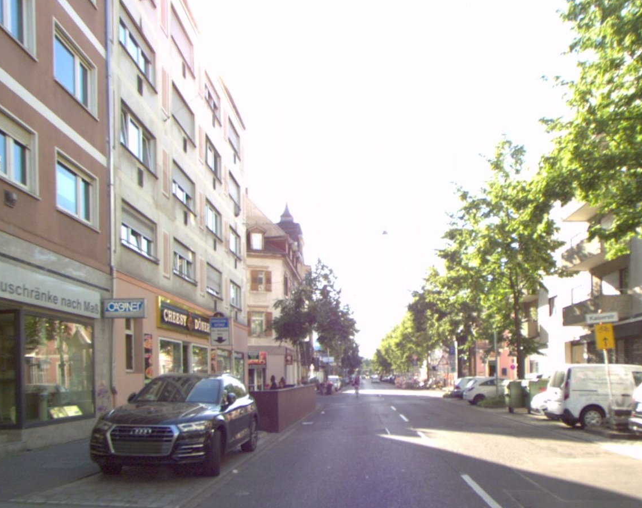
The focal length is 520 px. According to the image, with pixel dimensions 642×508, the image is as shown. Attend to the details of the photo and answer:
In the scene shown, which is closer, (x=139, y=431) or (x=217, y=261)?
(x=139, y=431)

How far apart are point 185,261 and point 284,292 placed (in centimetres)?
2497

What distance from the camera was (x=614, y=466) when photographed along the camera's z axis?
329 inches

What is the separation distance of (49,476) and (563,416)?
12.2 metres

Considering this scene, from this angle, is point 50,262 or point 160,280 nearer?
point 50,262

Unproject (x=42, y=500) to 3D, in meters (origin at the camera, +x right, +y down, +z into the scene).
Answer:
(-3.73, 3.29, 6.66)

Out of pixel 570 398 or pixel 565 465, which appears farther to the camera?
pixel 570 398

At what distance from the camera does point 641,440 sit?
9573mm

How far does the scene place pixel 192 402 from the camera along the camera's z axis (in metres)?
10.7

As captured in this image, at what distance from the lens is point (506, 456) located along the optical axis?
31.8 feet

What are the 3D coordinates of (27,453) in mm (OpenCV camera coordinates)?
(-5799, 3946, 10059)

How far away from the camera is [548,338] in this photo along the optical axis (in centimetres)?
3333

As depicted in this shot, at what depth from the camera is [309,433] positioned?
14.9m

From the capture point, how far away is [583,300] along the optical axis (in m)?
28.3

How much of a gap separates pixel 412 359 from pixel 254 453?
63689mm

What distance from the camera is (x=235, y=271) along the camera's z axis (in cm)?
2853

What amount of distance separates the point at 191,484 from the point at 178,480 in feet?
1.79

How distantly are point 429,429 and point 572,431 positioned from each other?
4.16 m

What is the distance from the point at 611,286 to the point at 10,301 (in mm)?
25538

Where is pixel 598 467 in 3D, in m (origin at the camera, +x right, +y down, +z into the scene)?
(5.00, 3.75, 8.33)

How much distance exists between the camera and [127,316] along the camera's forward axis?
13491 mm

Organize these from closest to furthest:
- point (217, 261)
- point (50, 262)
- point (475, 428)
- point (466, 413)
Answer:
point (50, 262), point (475, 428), point (466, 413), point (217, 261)

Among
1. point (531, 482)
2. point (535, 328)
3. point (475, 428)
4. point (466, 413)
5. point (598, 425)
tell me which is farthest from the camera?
point (535, 328)
